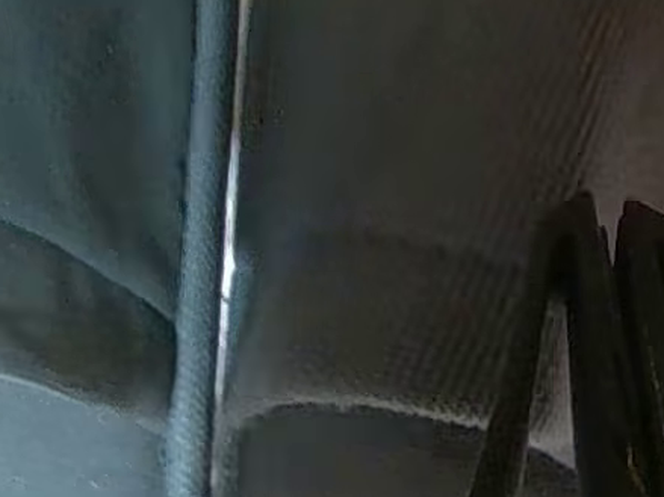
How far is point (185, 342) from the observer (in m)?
0.193

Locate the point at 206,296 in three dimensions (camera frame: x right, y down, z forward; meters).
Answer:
(-0.022, 0.009, 0.191)

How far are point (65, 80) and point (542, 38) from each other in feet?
0.281

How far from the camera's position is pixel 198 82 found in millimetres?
184

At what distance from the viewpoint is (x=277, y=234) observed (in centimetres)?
18.1

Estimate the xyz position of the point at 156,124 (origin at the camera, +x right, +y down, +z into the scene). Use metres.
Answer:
(-0.030, -0.022, 0.187)

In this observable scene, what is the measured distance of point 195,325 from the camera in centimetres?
19.2

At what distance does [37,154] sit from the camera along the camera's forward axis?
18.9cm

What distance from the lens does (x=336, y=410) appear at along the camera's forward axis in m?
0.173

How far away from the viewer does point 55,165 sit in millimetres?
189

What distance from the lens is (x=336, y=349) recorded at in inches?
6.70

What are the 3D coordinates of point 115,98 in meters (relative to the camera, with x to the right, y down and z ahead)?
(-0.037, -0.027, 0.187)

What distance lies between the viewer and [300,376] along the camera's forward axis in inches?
6.86
